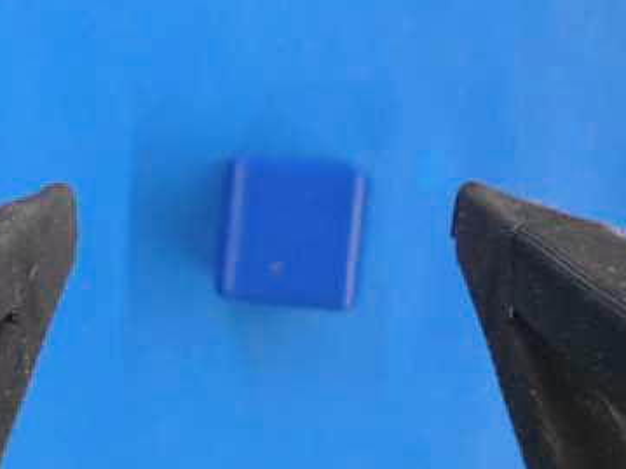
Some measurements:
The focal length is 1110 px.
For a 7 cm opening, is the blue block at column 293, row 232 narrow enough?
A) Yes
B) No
A)

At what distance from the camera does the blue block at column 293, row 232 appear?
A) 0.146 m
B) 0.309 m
B)

